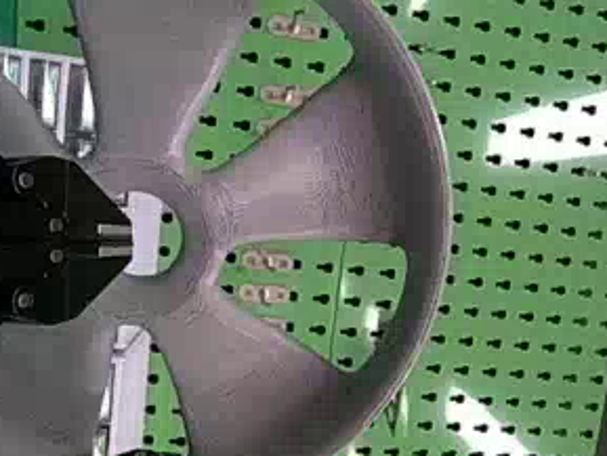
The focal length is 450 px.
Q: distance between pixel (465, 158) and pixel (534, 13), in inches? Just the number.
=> 9.7
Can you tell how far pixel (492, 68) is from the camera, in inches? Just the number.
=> 27.7
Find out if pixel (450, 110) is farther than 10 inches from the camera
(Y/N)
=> Y
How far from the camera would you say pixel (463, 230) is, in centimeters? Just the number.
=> 72.2
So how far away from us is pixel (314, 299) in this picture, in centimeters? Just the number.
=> 71.2
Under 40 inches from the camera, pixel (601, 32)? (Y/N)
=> Y
